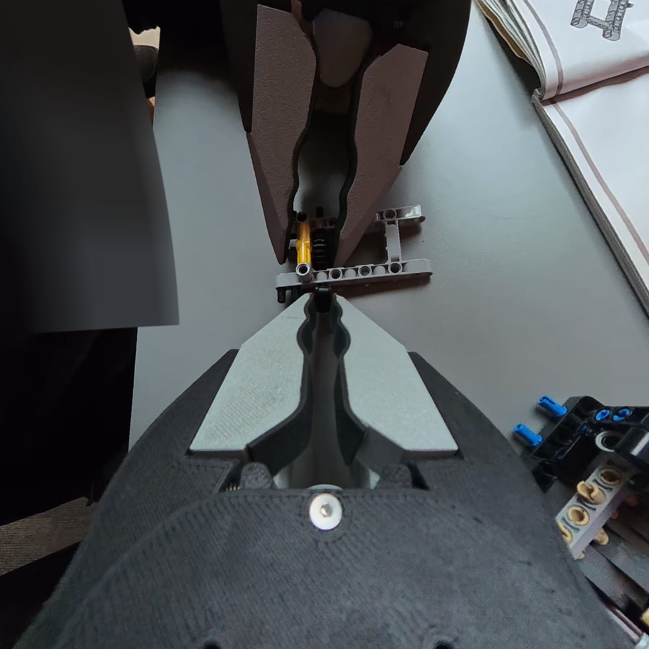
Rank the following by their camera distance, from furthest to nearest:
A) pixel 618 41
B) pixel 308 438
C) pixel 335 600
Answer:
pixel 618 41 > pixel 308 438 > pixel 335 600

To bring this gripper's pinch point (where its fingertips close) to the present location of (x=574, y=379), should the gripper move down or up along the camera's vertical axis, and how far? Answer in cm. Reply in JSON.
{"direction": "down", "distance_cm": 3.8}

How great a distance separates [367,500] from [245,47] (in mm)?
157

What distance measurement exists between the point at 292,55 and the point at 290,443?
14.3cm

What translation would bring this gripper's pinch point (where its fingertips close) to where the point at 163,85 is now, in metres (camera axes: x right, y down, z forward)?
(-0.157, -0.220, 0.115)

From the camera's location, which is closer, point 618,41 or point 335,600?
point 335,600

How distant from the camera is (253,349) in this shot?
0.314 feet

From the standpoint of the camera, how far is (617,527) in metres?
0.08

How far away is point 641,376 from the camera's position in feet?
0.37

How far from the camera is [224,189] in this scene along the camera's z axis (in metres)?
0.21

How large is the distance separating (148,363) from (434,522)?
0.638 ft

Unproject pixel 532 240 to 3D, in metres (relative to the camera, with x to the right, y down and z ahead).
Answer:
(0.107, -0.043, 0.139)

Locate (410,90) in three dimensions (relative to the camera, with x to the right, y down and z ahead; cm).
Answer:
(3.6, -9.9, 11.6)

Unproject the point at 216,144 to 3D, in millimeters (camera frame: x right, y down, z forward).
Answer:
(-89, -148, 225)

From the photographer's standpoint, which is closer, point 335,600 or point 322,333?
point 335,600

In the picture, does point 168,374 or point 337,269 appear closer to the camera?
point 337,269

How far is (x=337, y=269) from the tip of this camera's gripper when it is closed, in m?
0.02

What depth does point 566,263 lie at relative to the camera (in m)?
0.13

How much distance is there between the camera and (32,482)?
25.9cm

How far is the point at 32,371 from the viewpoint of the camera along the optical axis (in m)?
0.20

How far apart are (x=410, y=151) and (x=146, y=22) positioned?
348 millimetres

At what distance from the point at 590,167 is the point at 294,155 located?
0.486ft

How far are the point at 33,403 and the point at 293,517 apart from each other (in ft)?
0.85

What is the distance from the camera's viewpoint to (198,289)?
190mm

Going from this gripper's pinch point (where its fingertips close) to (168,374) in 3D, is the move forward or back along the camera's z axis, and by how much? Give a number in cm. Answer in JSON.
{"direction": "forward", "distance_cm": 2.5}

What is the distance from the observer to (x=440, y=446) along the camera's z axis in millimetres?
65

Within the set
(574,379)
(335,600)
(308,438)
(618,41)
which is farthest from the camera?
(618,41)
